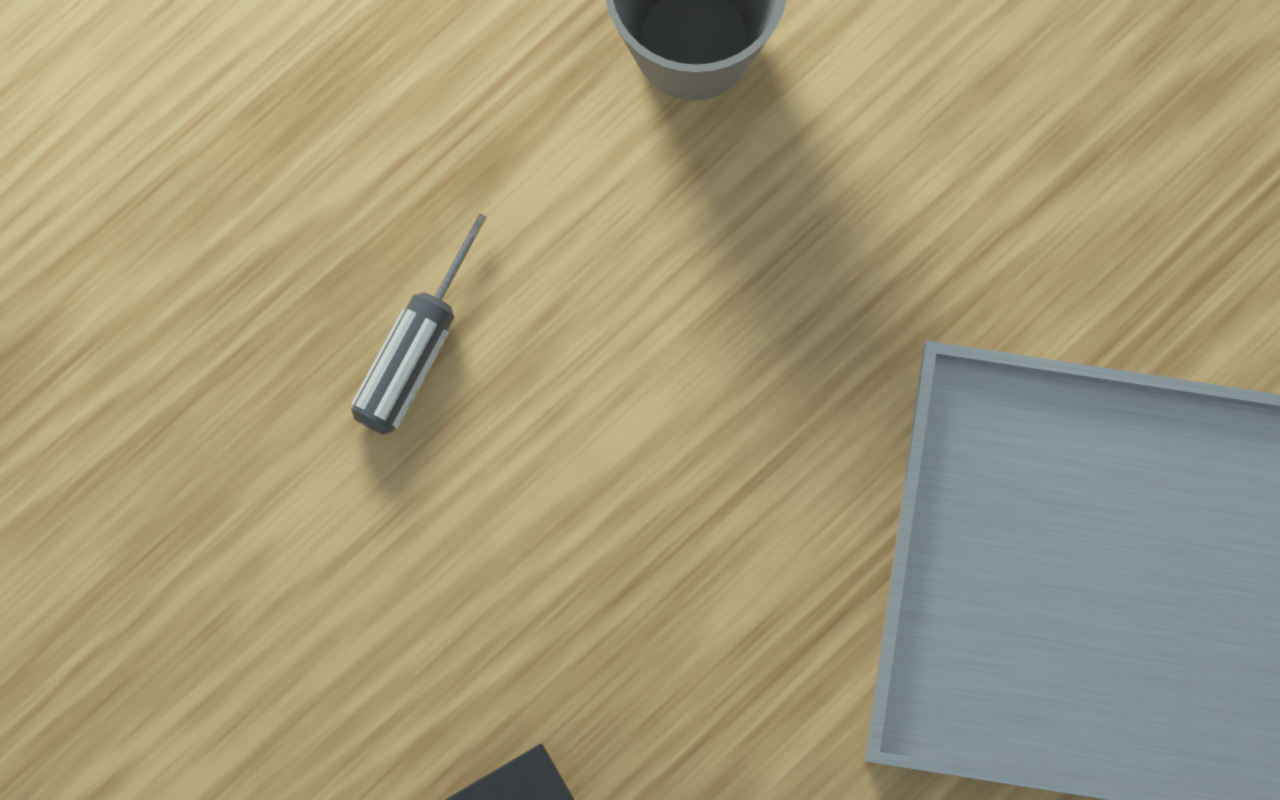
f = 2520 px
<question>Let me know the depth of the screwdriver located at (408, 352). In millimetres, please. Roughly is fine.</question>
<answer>About 1038 mm.</answer>
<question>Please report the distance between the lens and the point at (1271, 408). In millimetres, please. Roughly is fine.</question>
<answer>About 1048 mm.</answer>
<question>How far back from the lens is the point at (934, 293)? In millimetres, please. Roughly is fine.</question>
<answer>About 1060 mm.</answer>
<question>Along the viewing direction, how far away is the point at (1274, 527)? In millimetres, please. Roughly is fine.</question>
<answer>About 1042 mm.</answer>
